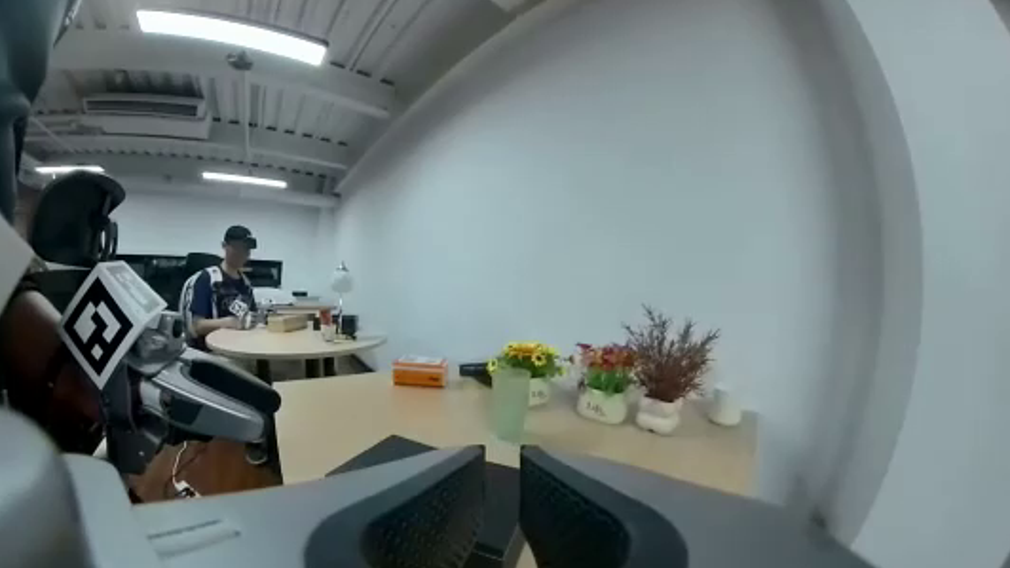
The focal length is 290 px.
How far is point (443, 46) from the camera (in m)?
1.742
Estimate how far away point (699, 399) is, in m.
0.798
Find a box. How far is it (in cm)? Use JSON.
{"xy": [422, 373], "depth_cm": 82.1}
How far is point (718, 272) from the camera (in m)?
0.782
